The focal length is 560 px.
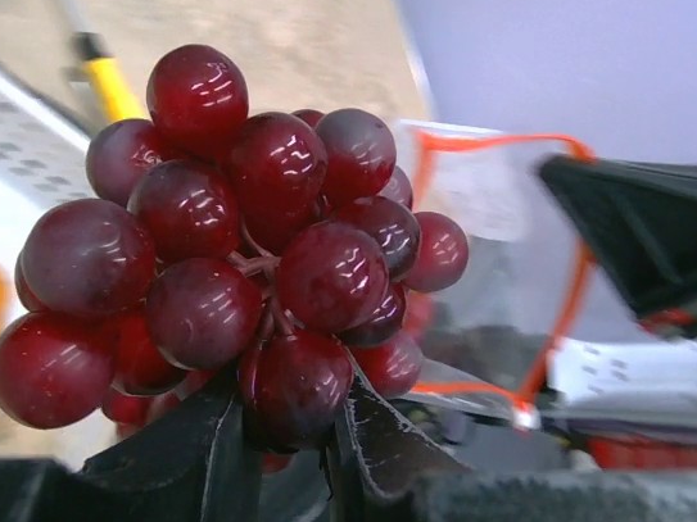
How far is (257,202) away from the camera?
11.1cm

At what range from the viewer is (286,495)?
1.460 ft

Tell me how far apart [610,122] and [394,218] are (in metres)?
0.640

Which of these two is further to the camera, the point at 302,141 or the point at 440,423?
the point at 440,423

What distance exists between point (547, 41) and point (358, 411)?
0.676 m

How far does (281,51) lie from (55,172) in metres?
0.283

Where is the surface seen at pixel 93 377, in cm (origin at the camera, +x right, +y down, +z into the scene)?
(-4.6, 2.1, 9.7)

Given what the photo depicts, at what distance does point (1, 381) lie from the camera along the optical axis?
9.1 centimetres

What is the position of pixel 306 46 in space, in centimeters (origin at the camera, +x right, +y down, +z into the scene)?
(-4.2, -20.8, 53.6)

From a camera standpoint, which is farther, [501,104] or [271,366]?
[501,104]

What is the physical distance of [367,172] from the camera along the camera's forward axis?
12.5 cm

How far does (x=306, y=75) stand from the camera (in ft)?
1.742

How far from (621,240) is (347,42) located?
0.408m

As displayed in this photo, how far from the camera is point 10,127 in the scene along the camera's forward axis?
10.06 inches

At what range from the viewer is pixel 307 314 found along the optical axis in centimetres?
10.4

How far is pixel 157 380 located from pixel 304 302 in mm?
35

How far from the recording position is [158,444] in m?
0.077

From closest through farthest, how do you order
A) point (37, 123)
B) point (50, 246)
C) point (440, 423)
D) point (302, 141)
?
1. point (50, 246)
2. point (302, 141)
3. point (37, 123)
4. point (440, 423)

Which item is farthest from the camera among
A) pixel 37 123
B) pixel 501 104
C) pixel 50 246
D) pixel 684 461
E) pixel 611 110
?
pixel 684 461

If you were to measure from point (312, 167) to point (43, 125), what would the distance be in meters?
0.197

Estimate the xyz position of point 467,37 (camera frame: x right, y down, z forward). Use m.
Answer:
(0.151, -0.284, 0.707)

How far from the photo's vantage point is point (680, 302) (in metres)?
0.257

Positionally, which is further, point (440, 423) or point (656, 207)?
point (440, 423)
